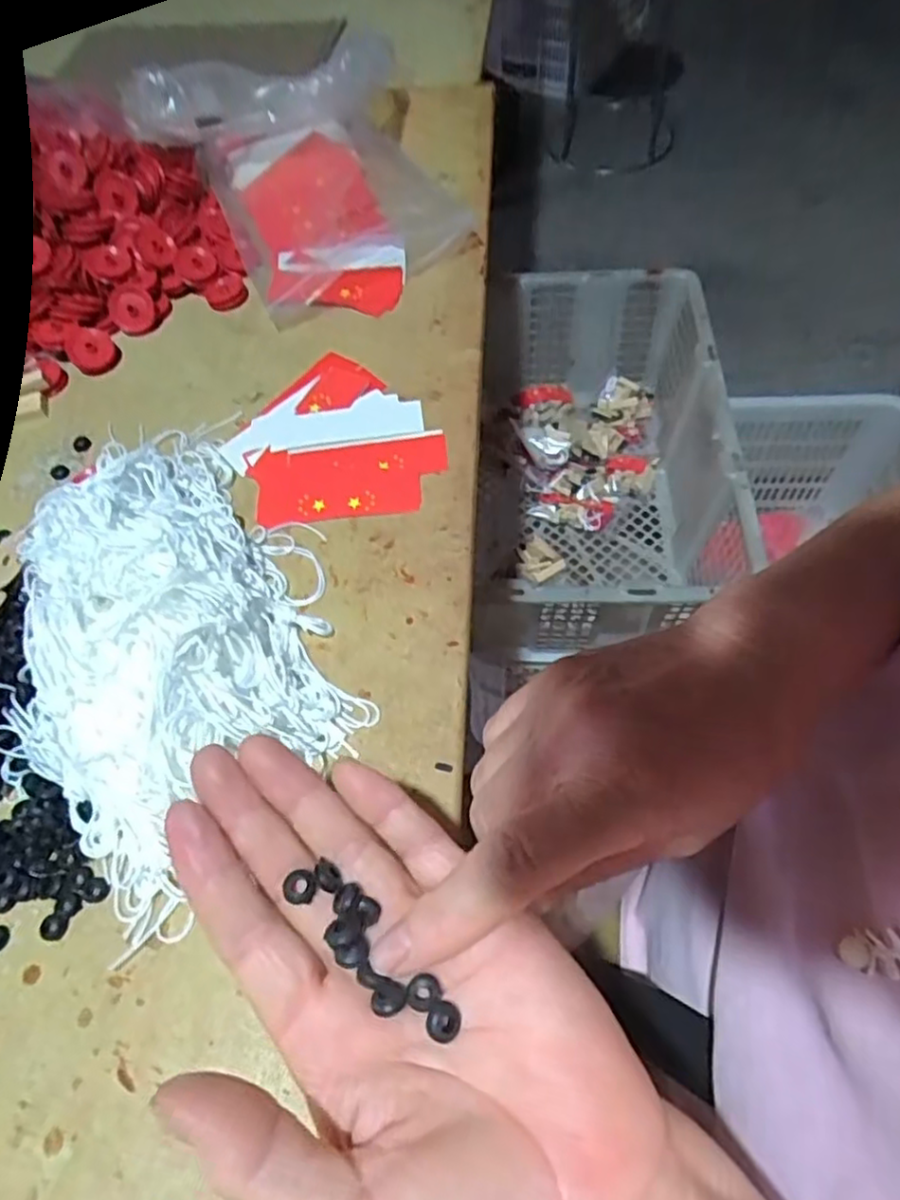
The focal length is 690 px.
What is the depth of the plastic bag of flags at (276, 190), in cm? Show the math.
Edge pixels: (121, 87), (469, 233)
True span ~ 27.0 cm
Span in pixels = sqrt((469 - 121)**2 + (233 - 87)**2) = 377 px
Depth = focal length * true span / span in pixels = 690 * 27.0 / 377 = 49.4 cm
